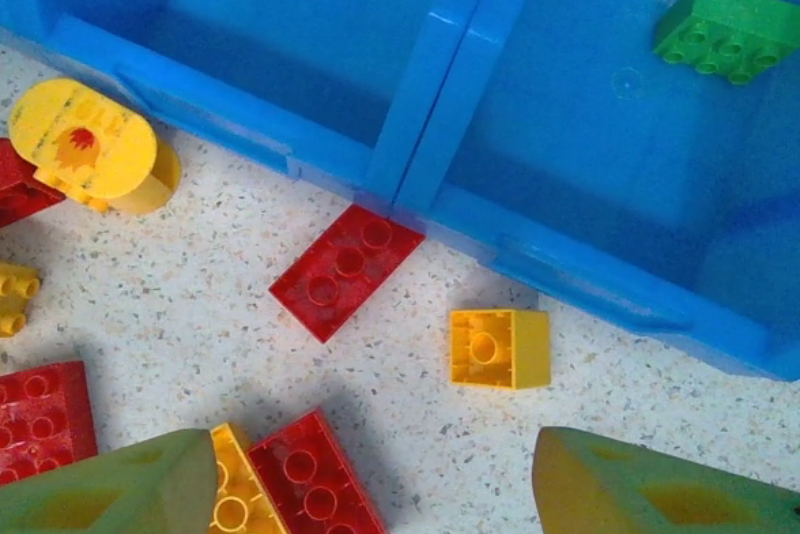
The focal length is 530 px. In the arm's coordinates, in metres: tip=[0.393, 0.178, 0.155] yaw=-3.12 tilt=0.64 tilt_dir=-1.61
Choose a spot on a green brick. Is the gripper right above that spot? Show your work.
Green brick: at (725, 30)
Where the gripper would land: (359, 394)
Offset right in the image ≈ 0.157 m
Offset up in the image ≈ 0.154 m
Image right, in the arm's axes = (cos(yaw), sin(yaw)) = (cos(-3.12), sin(-3.12)) = (-1.000, -0.022)
Image up, in the arm's axes = (-sin(yaw), cos(yaw)) = (0.022, -1.000)
Move = offset right × image right + offset up × image up = 0.157 × (-1.000, -0.022) + 0.154 × (0.022, -1.000) = (-0.154, -0.157) m
Goal = tip + move = (0.393, 0.178) + (-0.154, -0.157) = (0.239, 0.021) m
Distance to move = √((-0.154)² + (-0.157)²) = 0.220 m
Lined up (within 0.02 m)? 0.220 ≥ 0.02, so no
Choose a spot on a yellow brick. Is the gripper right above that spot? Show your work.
Yellow brick: at (498, 346)
Where the gripper would land: (359, 394)
Offset right in the image ≈ 0.055 m
Offset up in the image ≈ 0.020 m
Image right, in the arm's axes = (cos(yaw), sin(yaw)) = (cos(-3.12), sin(-3.12)) = (-1.000, -0.022)
Image up, in the arm's axes = (-sin(yaw), cos(yaw)) = (0.022, -1.000)
Move = offset right × image right + offset up × image up = 0.055 × (-1.000, -0.022) + 0.020 × (0.022, -1.000) = (-0.055, -0.021) m
Goal = tip + move = (0.393, 0.178) + (-0.055, -0.021) = (0.338, 0.157) m
Distance to move = √((-0.055)² + (-0.021)²) = 0.059 m
Lined up (within 0.02 m)? 0.059 ≥ 0.02, so no
